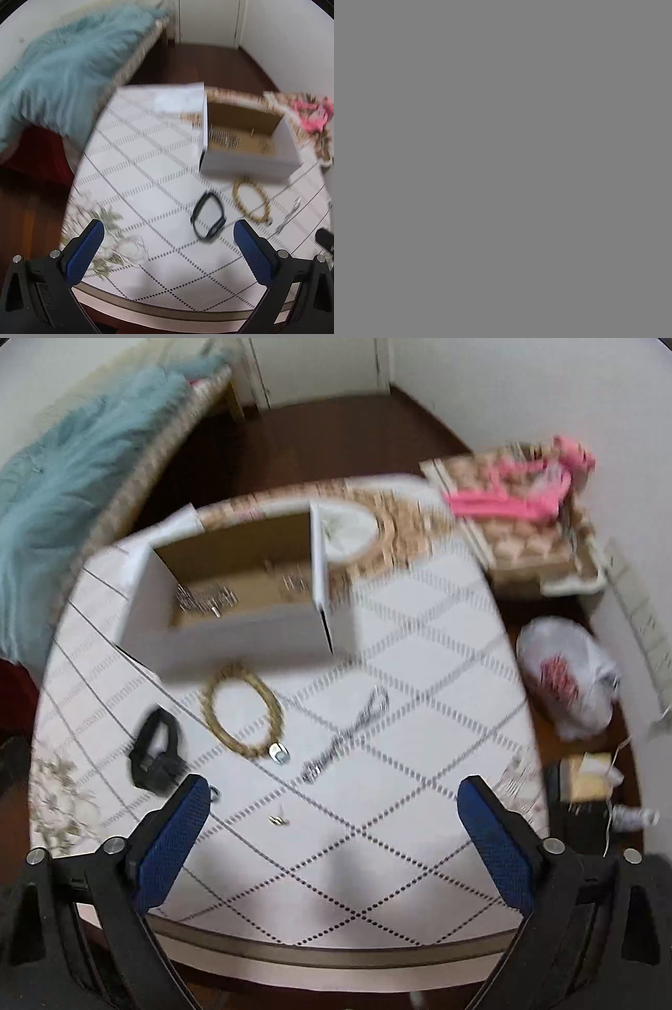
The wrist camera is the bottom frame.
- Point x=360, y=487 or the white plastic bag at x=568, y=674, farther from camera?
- the white plastic bag at x=568, y=674
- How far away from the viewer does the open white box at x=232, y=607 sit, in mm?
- 304 millimeters
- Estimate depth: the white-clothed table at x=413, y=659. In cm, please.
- 26.3 centimeters
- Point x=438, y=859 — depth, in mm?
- 196 millimeters
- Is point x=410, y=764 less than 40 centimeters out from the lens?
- yep
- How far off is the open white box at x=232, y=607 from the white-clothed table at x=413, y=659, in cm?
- 18.2 centimeters
